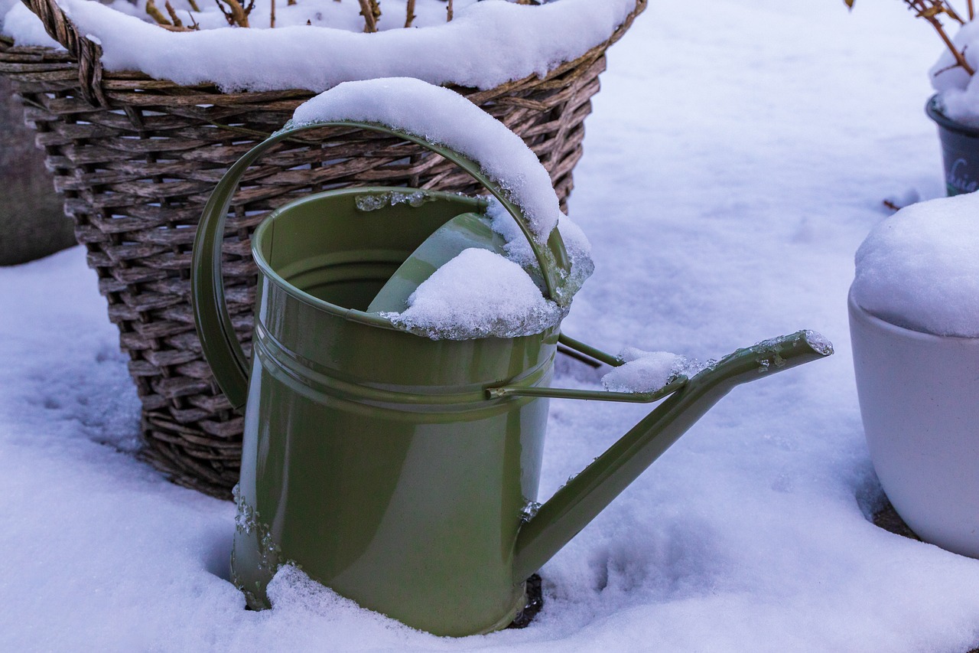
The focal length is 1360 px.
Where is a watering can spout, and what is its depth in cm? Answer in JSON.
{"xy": [651, 443], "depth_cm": 81.8}
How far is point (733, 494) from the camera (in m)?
0.99
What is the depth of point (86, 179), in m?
0.96
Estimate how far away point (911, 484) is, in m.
0.93
